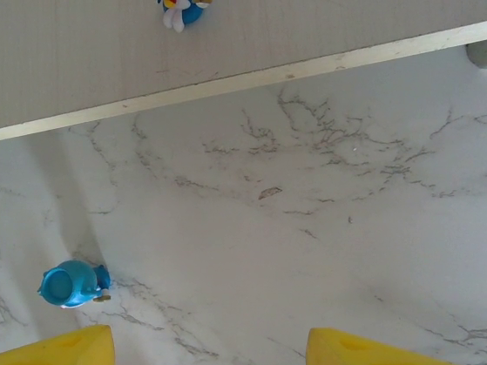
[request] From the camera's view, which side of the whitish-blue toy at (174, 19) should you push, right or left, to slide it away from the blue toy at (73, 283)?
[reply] left
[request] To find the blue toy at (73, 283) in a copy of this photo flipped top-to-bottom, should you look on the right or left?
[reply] left
